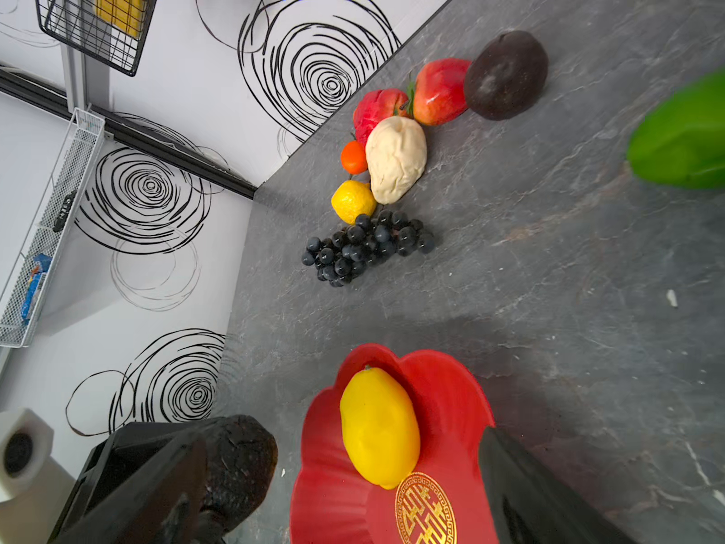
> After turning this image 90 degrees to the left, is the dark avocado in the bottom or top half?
top
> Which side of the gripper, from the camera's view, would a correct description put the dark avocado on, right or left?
right
